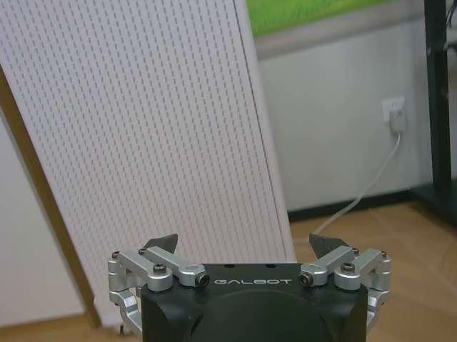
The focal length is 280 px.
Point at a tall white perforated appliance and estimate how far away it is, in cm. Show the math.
Pixel: (143, 142)
Endpoints: (40, 162), (268, 118)
Span in pixels = √((268 - 40)² + (162 - 118)²) = 232 px
Actual span ≈ 54.1 cm
Depth = focal length × actual span / span in pixels = 280 × 54.1 / 232 = 65.3 cm
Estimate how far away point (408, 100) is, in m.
1.068
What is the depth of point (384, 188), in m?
1.165
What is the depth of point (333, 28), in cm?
102.1
